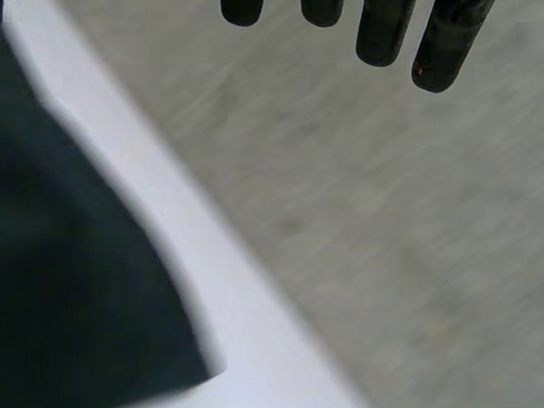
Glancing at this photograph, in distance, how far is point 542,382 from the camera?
0.591 meters

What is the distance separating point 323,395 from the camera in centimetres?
55.6

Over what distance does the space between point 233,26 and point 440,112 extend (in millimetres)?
276

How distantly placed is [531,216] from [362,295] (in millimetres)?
207

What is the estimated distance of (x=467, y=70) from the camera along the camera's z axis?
1.920 feet

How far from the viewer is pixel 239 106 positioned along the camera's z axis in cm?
65.7

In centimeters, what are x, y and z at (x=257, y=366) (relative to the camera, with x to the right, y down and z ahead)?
(-1.4, 15.2, 47.8)

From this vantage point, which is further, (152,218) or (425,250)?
(425,250)

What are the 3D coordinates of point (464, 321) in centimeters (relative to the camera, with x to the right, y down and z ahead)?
(22.1, 13.5, 60.6)

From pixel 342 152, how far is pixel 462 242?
171 millimetres

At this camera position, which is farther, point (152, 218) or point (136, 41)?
point (136, 41)

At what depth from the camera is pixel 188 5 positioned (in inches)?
26.20

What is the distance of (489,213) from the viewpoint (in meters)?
0.591

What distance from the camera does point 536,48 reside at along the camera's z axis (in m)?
0.567

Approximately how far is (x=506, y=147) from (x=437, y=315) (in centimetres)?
20.6

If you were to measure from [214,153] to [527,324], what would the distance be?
0.421 meters

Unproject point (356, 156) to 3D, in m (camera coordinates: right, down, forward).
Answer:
(0.101, -0.057, 0.624)

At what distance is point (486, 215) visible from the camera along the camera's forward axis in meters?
0.592

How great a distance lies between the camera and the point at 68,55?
2.014 feet

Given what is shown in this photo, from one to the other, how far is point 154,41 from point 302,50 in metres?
0.207
